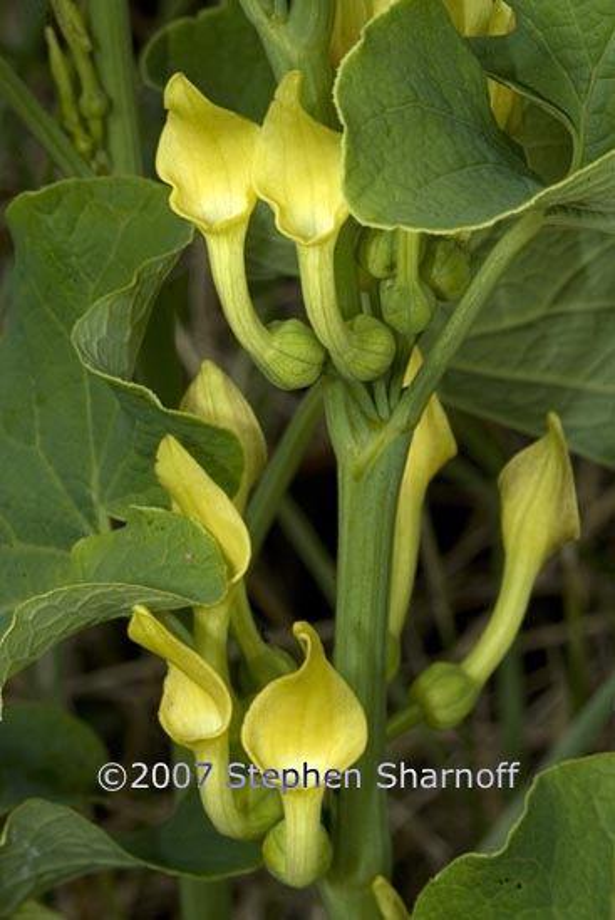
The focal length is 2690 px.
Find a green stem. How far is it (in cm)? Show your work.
Pixel: (459, 325)
Endpoints: (367, 458), (532, 211)
Apparent span = √((532 − 367)² + (458 − 211)²) = 297 px
Real span ≈ 2.4 cm
Depth = focal length × real span ÷ apparent span = 2690 × 2.4 ÷ 297 = 21.7 cm
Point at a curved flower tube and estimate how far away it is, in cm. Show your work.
Pixel: (409, 506)
Endpoints: (389, 677), (416, 349)
Apparent span = √((416 − 389)² + (677 − 349)²) = 329 px
Real span ≈ 3.0 cm
Depth = focal length × real span ÷ apparent span = 2690 × 3.0 ÷ 329 = 24.5 cm
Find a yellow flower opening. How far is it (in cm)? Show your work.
Pixel: (527, 537)
Endpoints: (483, 681), (557, 416)
Apparent span = √((557 − 483)² + (681 − 416)²) = 275 px
Real span ≈ 2.4 cm
Depth = focal length × real span ÷ apparent span = 2690 × 2.4 ÷ 275 = 23.5 cm
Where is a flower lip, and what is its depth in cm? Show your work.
Pixel: (300, 168)
Endpoints: (284, 77), (314, 243)
Apparent span = √((314 − 284)² + (243 − 77)²) = 169 px
Real span ≈ 1.3 cm
Depth = focal length × real span ÷ apparent span = 2690 × 1.3 ÷ 169 = 20.7 cm
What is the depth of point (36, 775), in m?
0.286
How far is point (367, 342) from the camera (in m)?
0.218
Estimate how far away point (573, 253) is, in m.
0.272
